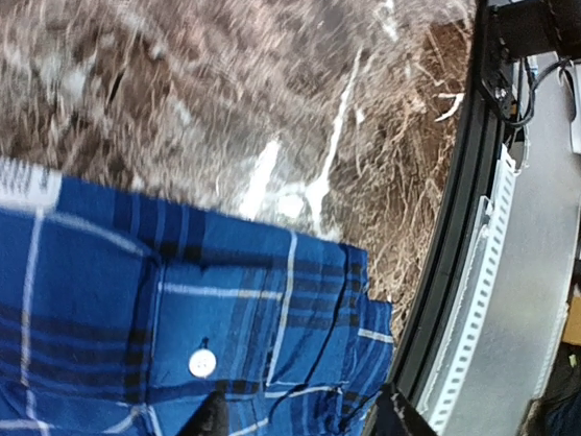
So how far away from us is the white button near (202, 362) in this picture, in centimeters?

14.1

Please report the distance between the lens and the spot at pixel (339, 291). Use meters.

0.173

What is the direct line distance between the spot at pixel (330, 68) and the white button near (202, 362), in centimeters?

16.9

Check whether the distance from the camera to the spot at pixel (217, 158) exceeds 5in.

Yes.

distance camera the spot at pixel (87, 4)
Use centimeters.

12.1

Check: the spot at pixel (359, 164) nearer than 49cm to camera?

Yes.

